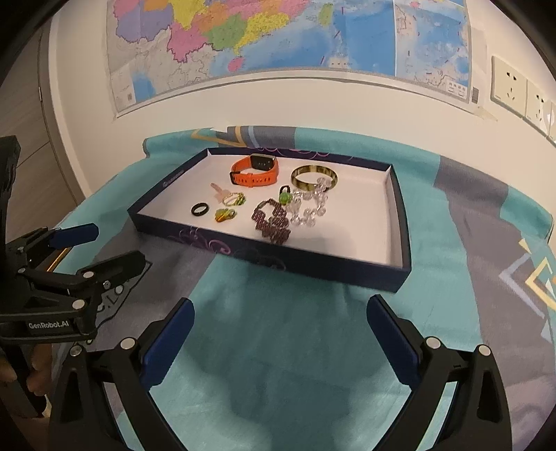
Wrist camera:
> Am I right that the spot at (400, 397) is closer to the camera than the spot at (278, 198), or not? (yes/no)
Yes.
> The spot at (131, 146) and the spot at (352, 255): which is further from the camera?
Farther: the spot at (131, 146)
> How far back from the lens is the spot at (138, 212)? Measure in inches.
Maybe 8.9 inches.
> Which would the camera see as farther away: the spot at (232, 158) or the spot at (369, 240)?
the spot at (232, 158)
